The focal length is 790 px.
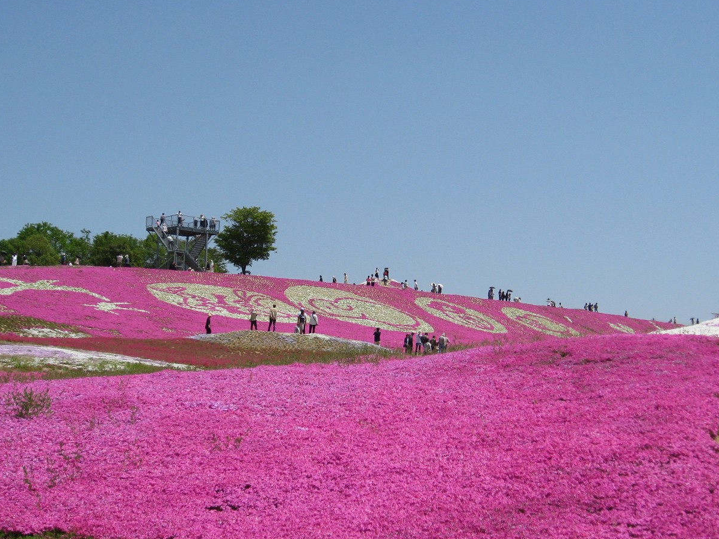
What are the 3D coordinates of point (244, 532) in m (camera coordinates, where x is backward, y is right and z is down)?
(-12.81, -1.84, 4.22)

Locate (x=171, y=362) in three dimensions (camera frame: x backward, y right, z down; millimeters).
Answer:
(-30841, -7293, 3602)

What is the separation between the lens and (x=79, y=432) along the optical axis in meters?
17.0

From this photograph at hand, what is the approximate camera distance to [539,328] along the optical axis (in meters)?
64.3

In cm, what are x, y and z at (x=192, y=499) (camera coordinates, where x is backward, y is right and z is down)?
(-1409, -295, 406)

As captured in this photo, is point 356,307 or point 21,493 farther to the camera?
point 356,307

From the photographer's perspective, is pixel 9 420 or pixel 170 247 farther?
pixel 170 247

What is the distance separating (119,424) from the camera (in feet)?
58.0

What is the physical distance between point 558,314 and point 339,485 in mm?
60337

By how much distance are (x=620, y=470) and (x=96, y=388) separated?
13057 mm

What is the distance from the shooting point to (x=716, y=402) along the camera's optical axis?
671 inches

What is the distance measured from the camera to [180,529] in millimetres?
12926

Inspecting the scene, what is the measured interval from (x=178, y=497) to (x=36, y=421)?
200 inches

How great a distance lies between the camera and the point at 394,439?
667 inches

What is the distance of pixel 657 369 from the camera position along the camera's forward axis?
65.1ft

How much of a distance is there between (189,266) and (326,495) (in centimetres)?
5781

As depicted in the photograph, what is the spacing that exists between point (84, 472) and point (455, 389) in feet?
31.6

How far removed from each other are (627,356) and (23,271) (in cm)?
4253

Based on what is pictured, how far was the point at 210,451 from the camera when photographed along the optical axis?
16.3 m

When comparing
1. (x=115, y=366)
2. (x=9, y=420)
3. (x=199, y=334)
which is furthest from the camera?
(x=199, y=334)

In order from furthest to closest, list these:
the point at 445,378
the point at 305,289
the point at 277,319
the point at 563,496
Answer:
the point at 305,289 > the point at 277,319 > the point at 445,378 > the point at 563,496

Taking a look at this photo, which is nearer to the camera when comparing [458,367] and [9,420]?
[9,420]

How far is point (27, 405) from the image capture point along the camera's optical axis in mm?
17827
